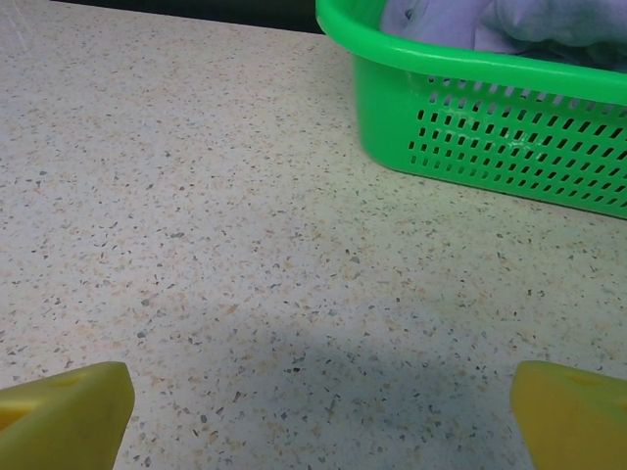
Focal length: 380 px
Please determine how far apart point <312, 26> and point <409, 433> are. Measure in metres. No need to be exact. Estimated: 0.40 m.
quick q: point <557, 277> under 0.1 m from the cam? no
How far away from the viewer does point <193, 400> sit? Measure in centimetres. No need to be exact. I'd estimate 16 cm.
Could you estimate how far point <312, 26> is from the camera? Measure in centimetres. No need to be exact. I'd estimate 41 cm.
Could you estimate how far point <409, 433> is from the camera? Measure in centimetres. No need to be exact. Around 16 cm.
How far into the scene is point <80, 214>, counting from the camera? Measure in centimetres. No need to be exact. 22 cm or so.
